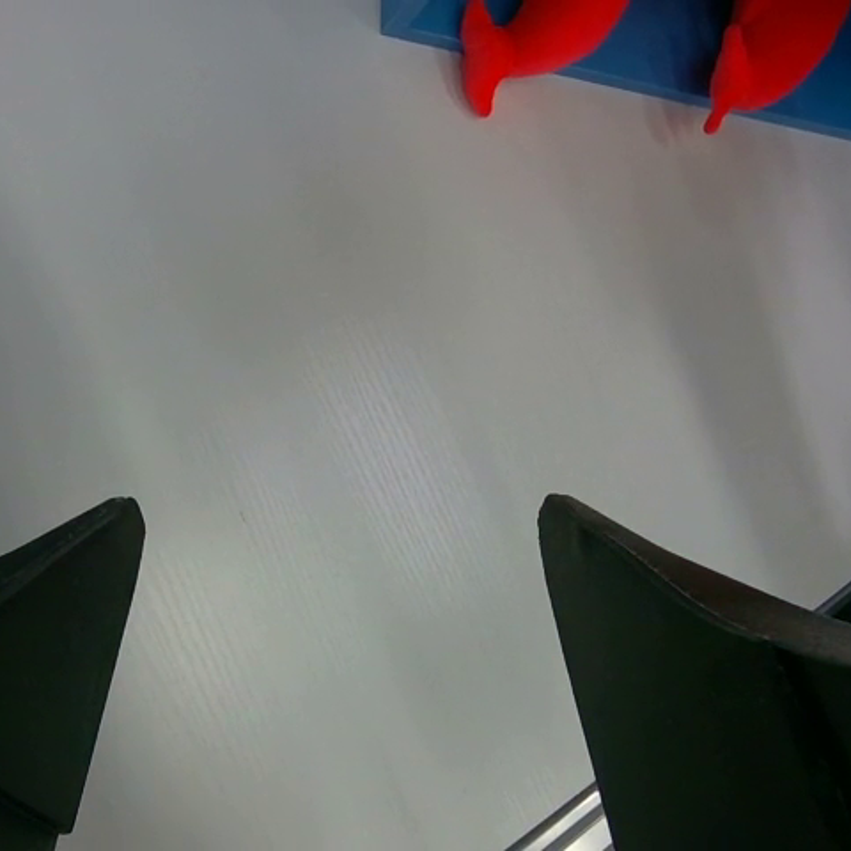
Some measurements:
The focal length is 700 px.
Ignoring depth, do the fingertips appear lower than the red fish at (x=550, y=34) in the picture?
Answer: Yes.
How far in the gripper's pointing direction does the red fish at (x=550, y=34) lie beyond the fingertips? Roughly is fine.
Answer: The along-axis distance from the fingertips to the red fish at (x=550, y=34) works out to 362 mm.
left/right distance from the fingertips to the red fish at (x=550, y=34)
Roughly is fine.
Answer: The lateral offset of the red fish at (x=550, y=34) from the gripper fingertips is 125 mm to the right.
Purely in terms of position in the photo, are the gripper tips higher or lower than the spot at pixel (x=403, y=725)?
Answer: The gripper tips are higher in the photo.
